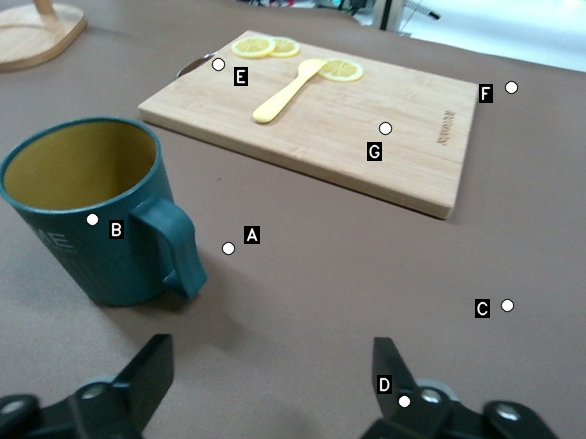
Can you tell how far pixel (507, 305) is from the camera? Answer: approximately 0.252 m
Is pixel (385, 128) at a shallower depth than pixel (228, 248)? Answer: nope
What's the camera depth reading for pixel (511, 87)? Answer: approximately 0.473 m
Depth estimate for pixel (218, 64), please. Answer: approximately 0.444 m
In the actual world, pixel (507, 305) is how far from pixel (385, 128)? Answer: approximately 0.203 m
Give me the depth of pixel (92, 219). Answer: approximately 0.173 m
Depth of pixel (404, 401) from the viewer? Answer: approximately 0.106 m
